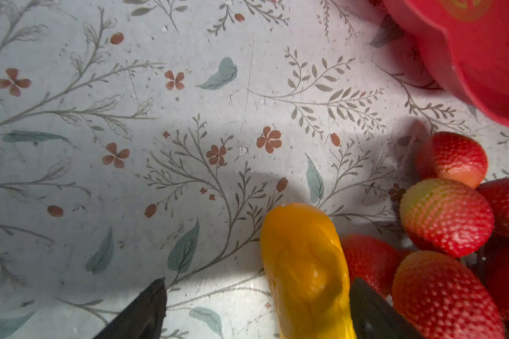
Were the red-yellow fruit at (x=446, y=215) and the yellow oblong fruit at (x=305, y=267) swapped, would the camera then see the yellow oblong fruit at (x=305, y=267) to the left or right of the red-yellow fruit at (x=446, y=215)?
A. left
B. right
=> B
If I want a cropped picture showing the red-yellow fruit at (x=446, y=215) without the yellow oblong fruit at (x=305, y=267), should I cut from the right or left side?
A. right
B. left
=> B
